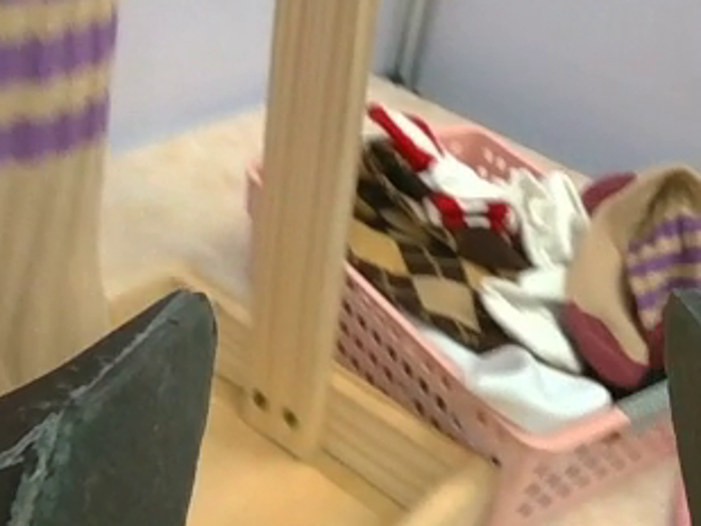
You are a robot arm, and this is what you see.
Pixel [493, 168] and pixel [398, 379]: which is further from the camera? Pixel [493, 168]
Say which is nearer to the lens: pixel [379, 166] or pixel [341, 53]. Pixel [341, 53]
Less than 100 centimeters from the camera: is that where pixel [316, 316] is? True or false? True
Would you say pixel [615, 64] lies more than 40 centimeters from where the camera is? True or false? True
How far does pixel [14, 368] lie from the point of view of this shot? 27.5 centimeters
What's the as-the-crow-flies distance from pixel [341, 53] to pixel [615, 64]? 56.3 centimeters
